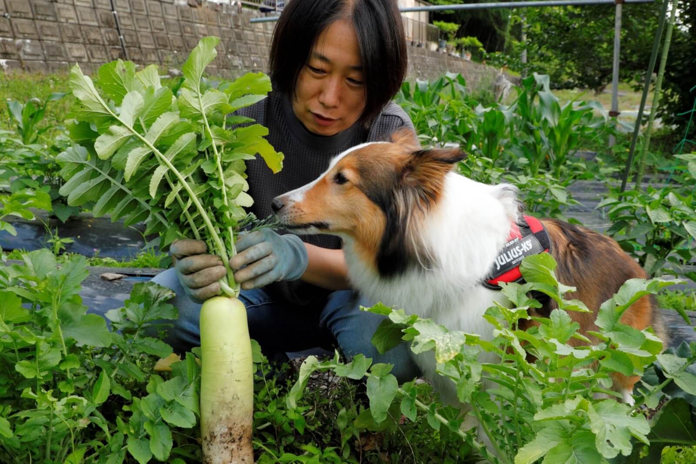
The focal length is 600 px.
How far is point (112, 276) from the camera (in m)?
3.615
